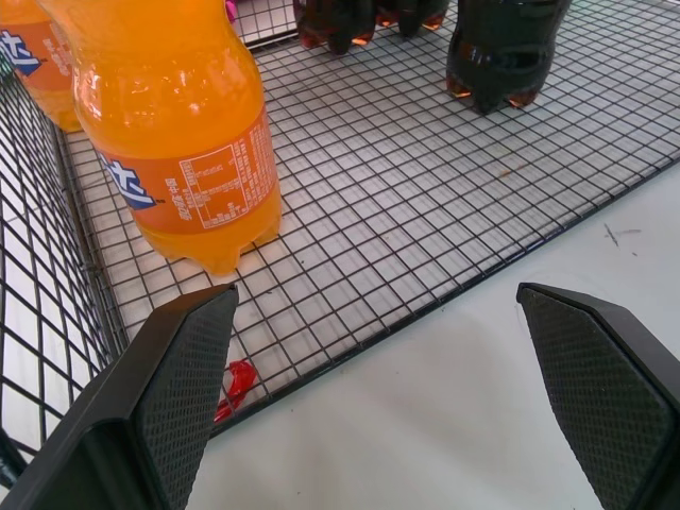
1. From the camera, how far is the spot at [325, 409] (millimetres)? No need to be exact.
About 147 millimetres.
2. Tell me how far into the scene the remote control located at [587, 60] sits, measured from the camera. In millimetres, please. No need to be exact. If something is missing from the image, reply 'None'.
None
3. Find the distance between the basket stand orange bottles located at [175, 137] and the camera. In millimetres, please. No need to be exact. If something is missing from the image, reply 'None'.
About 135 millimetres.
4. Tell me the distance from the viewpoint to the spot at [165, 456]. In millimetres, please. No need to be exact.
About 66 millimetres.
